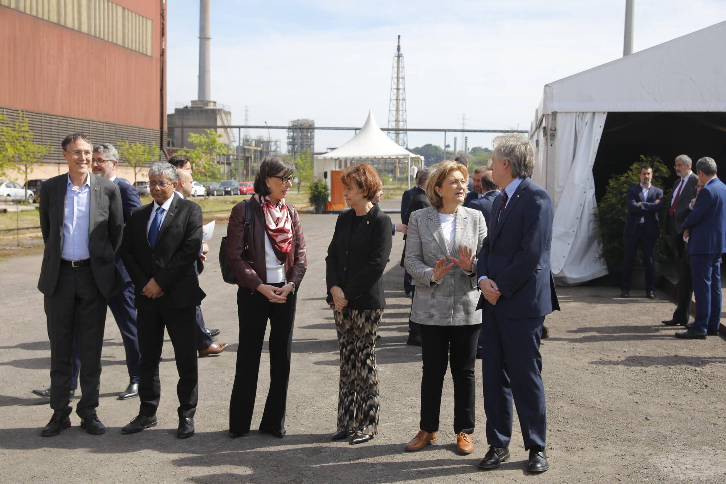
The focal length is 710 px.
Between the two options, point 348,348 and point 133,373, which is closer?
point 348,348

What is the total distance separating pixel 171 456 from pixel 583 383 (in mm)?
3573

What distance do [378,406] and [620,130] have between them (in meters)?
14.3

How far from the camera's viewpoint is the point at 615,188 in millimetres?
11969

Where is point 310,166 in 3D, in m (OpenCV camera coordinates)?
(-5.15, -7.42, 70.00)

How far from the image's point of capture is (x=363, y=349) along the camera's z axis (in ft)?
15.7

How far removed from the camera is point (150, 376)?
5.04 m

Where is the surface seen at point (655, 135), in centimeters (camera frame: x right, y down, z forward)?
(696, -254, 1697)

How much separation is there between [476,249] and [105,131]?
162 feet

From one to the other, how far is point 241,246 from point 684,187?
21.3ft

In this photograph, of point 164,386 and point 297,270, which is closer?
point 297,270

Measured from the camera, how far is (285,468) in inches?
169

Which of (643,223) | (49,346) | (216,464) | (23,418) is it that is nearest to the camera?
(216,464)

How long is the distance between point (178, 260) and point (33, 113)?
43.6 meters

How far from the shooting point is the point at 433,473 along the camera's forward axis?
424 centimetres

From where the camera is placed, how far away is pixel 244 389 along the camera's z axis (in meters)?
4.89

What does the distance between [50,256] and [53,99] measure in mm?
44582

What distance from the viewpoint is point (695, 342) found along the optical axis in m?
7.80

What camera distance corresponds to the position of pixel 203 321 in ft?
24.7

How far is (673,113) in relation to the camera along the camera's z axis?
1558 centimetres

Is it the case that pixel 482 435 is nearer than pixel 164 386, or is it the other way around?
pixel 482 435

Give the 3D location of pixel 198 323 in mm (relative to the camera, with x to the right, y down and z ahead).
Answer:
(-1630, 807, 7070)

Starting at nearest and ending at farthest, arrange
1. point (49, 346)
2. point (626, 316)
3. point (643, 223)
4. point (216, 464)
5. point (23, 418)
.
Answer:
point (216, 464)
point (23, 418)
point (49, 346)
point (626, 316)
point (643, 223)
